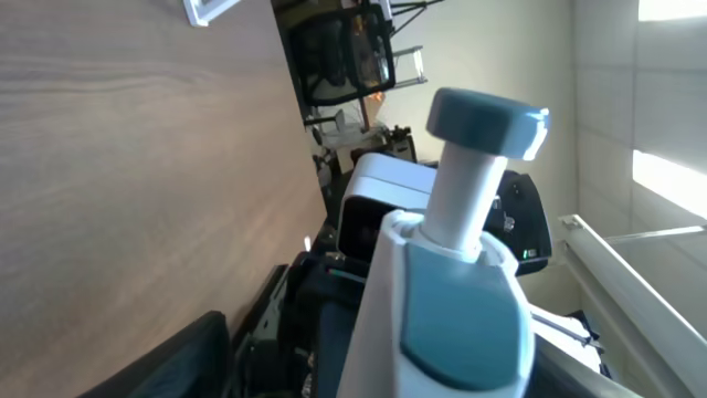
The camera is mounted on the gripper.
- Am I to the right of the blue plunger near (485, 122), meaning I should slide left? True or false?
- false
